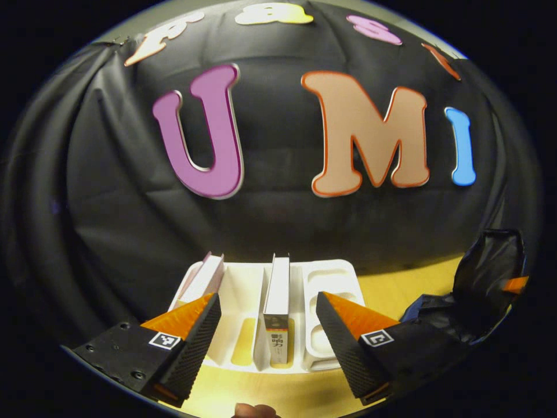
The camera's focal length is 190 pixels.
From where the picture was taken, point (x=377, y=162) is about 36.7 cm away.
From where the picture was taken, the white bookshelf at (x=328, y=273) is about 31.5 cm away.
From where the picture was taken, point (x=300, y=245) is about 48.8 cm away.
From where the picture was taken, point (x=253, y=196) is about 43.8 cm away.
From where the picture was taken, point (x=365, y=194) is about 41.3 cm away.
